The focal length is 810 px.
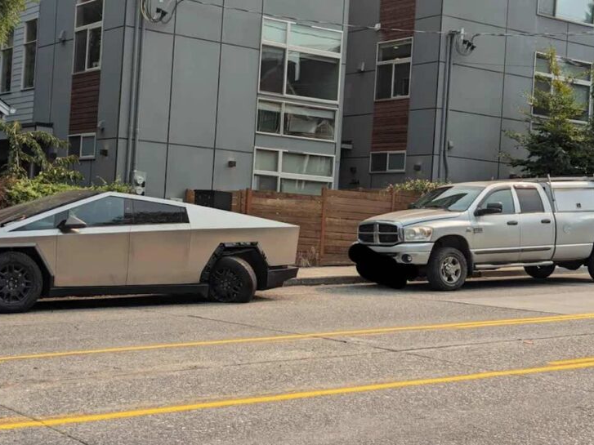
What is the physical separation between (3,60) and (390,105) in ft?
36.8

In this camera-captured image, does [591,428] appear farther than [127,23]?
No

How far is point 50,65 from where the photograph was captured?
68.0ft

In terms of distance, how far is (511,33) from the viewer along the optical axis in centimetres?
2371

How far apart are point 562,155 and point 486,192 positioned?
25.4 feet

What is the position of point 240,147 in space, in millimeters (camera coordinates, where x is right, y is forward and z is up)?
(-1370, 19618, 1827)

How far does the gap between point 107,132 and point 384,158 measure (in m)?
9.01

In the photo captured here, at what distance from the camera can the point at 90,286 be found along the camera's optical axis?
35.5 feet

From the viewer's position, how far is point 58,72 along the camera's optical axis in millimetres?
20409

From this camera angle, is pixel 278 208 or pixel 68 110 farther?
pixel 68 110

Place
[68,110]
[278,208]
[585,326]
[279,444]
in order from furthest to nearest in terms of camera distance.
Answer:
[68,110] → [278,208] → [585,326] → [279,444]

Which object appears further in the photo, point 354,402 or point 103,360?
point 103,360

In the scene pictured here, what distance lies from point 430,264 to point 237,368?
24.5ft

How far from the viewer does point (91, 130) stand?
1897 cm

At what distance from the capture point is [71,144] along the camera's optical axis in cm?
1969

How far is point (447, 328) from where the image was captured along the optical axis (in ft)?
32.2

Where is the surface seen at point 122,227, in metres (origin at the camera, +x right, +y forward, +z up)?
(-2.40, 11.06, -0.07)

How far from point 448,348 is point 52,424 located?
14.8 feet

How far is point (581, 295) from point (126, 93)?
1040 cm

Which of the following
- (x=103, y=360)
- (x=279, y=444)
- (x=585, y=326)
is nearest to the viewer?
(x=279, y=444)

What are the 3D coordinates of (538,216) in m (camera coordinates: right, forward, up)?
(4.46, 15.17, 0.11)

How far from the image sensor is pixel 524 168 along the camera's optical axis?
23.1 meters

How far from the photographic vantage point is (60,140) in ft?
62.0
